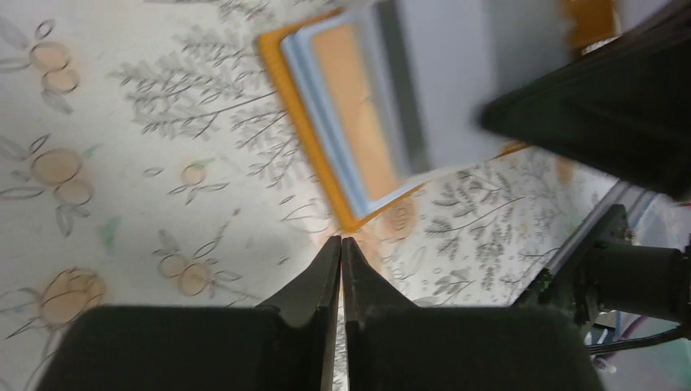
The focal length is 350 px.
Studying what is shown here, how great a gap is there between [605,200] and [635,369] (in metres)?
0.209

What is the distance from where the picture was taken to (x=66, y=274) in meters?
0.117

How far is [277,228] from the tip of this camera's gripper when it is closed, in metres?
0.033

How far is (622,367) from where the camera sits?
0.390 m

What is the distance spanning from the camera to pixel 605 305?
12.79 inches

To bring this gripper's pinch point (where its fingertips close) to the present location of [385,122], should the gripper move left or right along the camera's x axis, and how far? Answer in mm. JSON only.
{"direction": "right", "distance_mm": 20}

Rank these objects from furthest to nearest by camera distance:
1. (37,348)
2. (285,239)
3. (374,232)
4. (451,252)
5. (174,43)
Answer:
(451,252) → (374,232) → (285,239) → (174,43) → (37,348)

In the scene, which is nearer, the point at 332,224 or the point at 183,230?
the point at 183,230

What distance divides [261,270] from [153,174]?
0.059m

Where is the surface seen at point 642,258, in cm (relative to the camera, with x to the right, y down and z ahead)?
(25.8, 5.2, 30.2)

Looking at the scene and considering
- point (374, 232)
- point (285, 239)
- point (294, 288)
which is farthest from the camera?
point (374, 232)

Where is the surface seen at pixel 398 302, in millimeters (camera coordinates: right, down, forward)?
(12, 24, 80)

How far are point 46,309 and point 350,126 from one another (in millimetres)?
133

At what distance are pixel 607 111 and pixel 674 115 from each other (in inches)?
0.91

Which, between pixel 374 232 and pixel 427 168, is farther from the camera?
pixel 374 232

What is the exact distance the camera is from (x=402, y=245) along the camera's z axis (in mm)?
206

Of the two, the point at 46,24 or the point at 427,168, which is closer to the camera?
the point at 46,24

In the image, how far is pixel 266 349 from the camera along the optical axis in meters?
0.032

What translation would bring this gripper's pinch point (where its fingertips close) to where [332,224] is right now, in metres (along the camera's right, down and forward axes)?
(-0.005, -0.006, 0.030)

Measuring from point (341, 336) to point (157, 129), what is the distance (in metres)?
0.103

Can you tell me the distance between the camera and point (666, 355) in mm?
475

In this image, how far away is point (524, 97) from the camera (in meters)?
0.158

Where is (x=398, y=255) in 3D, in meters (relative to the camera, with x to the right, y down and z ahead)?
(0.030, 0.033, 0.205)

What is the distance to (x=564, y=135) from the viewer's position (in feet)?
0.518

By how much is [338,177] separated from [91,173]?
3.90 inches

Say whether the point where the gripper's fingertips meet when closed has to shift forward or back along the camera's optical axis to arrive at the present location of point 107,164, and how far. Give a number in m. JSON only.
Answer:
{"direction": "back", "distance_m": 0.025}

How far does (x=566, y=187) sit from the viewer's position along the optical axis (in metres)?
0.332
